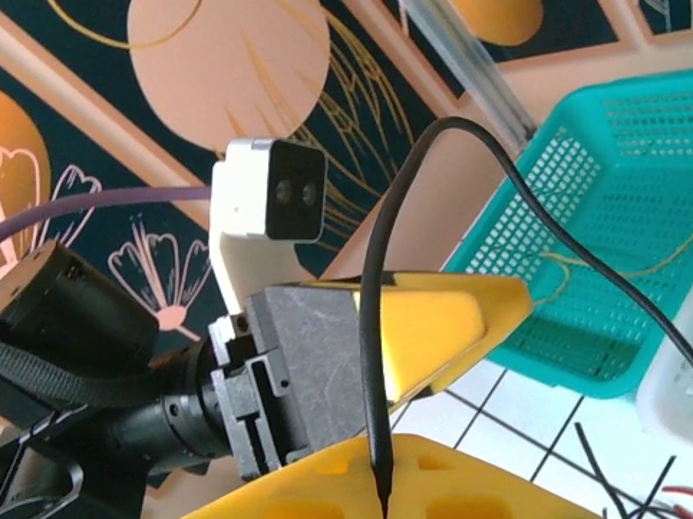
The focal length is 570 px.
What's the camera depth reading for the spot at pixel x=2, y=376? -> About 23.0 cm.
Is the spot at pixel x=577, y=179 more distant from the camera than 200 cm? Reply YES or NO. -> NO.
the depth at the spot at pixel x=5, y=336? -> About 21.6 cm.
